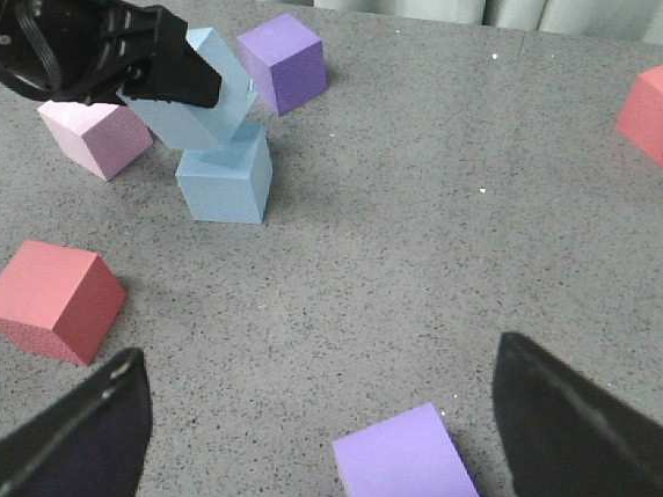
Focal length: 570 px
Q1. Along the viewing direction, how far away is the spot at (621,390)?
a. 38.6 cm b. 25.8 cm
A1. a. 38.6 cm

